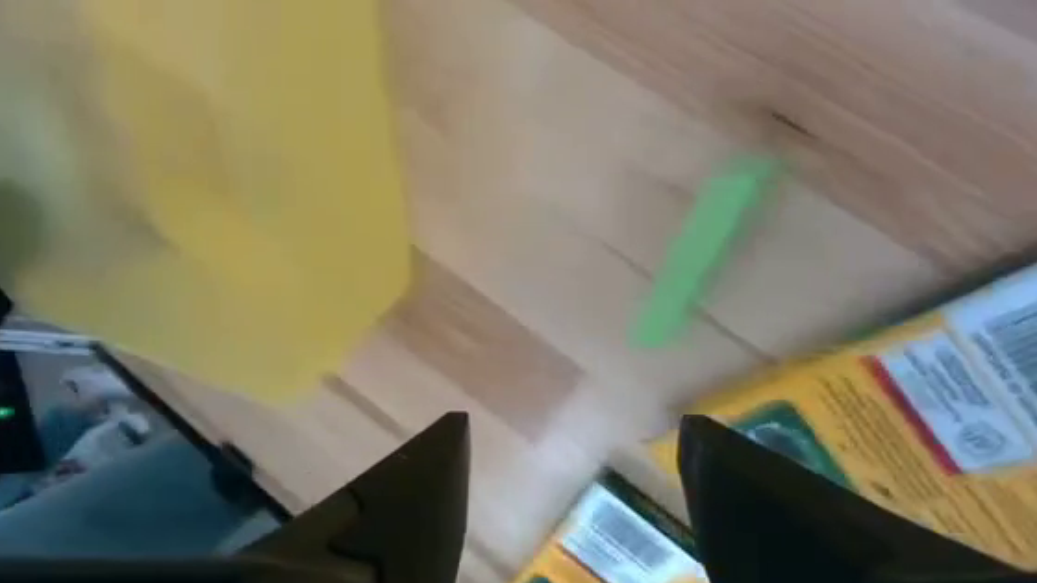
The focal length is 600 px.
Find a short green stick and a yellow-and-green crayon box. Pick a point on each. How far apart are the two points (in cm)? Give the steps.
Short green stick: pixel (704, 250), depth ≈ 16.7 cm
Yellow-and-green crayon box: pixel (926, 426), depth ≈ 14.8 cm
Offset across the image ≈ 6.8 cm
Depth offset = 16.7 - 14.8 = 1.9 cm
Straight-line distance = sqrt(offset across the image^2 + depth offset^2) = sqrt(6.8^2 + 1.9^2) = 7.1 cm
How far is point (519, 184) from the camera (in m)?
0.188
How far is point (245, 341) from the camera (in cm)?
30.6
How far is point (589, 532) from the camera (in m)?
0.229
